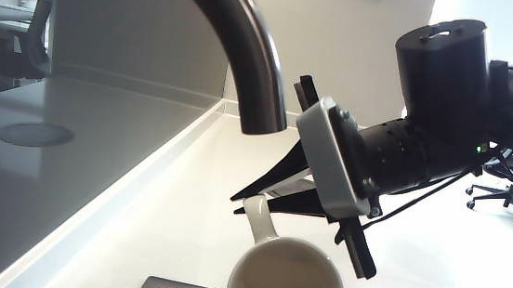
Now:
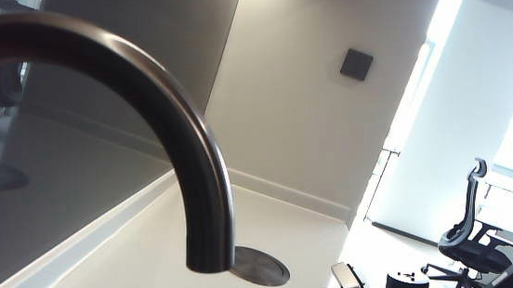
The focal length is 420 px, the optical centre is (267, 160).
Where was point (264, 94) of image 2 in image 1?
[287, 24]
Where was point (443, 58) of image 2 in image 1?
out of view
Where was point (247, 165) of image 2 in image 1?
hidden
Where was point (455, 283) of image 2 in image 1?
[503, 201]
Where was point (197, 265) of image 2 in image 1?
[251, 126]
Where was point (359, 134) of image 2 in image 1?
[390, 52]
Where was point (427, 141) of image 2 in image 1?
hidden
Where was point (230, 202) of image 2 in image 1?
[275, 62]
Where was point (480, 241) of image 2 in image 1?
out of view
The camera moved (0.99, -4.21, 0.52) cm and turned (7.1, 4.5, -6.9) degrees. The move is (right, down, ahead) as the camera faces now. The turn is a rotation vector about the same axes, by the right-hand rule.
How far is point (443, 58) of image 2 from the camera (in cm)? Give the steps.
Match in image 1: out of view, so can't triangulate
Depth by eye ≈ 345.3 cm
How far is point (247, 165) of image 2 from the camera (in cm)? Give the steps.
Match in image 1: hidden, so can't triangulate
Depth by eye ≈ 142.3 cm
